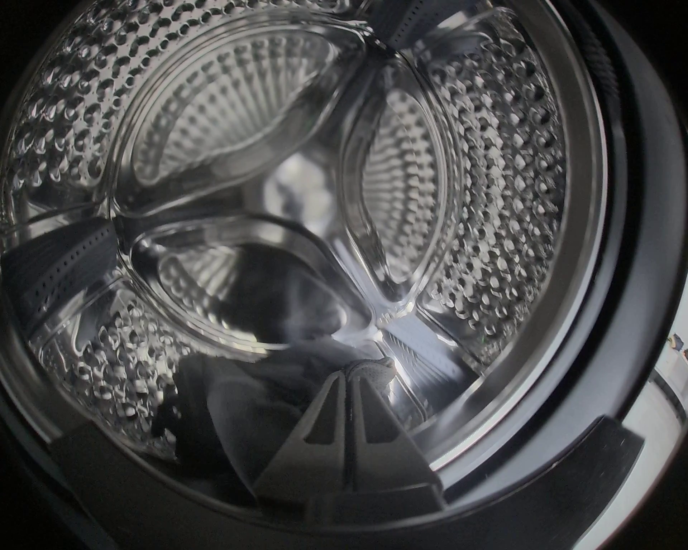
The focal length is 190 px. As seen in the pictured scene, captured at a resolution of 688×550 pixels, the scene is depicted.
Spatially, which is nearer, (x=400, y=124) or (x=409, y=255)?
(x=400, y=124)

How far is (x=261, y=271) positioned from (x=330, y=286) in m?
0.10

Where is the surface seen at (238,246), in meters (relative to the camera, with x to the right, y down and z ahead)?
(-0.132, -0.035, 0.215)

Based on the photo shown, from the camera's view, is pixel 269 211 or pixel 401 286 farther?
pixel 401 286

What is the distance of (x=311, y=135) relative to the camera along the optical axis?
0.18 m

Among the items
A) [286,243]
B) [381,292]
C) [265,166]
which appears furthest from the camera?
[381,292]

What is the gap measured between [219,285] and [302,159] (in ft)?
0.64

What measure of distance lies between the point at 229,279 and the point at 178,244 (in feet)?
0.27

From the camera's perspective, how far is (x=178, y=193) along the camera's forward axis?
16.4cm

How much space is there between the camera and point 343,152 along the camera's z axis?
7.73 inches

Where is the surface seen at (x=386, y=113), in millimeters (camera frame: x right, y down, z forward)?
(56, -210, 191)

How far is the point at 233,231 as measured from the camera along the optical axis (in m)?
0.20

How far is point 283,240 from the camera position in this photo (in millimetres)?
226

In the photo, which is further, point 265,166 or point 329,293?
point 329,293

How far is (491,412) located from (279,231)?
272 millimetres

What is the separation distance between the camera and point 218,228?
19.5 centimetres

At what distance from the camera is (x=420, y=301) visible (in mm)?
318

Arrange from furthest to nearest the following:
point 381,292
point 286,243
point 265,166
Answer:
point 381,292, point 286,243, point 265,166

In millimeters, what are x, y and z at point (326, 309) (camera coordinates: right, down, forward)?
(-27, 56, 291)

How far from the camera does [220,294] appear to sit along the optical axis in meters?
0.23

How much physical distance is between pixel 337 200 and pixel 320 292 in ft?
0.44

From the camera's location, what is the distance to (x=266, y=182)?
0.613 ft

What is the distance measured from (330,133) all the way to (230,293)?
24.4cm
